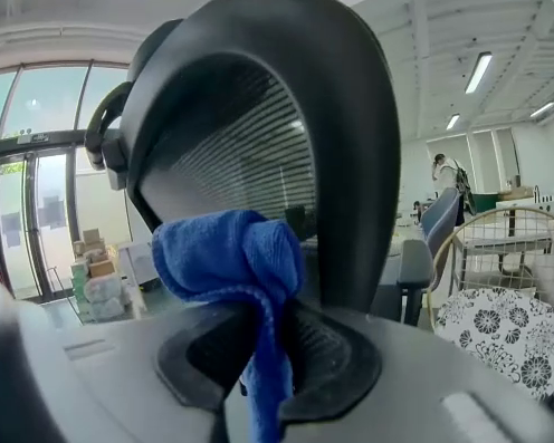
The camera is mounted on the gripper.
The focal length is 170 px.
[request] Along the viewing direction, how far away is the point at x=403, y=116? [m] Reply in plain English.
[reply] Depth: 3.01 m.
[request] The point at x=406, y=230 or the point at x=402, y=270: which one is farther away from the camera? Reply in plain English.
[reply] The point at x=406, y=230, it's more distant.
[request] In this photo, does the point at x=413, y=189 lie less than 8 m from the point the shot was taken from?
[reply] Yes
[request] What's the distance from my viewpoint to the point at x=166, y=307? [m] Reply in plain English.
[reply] 1.52 m from the camera.
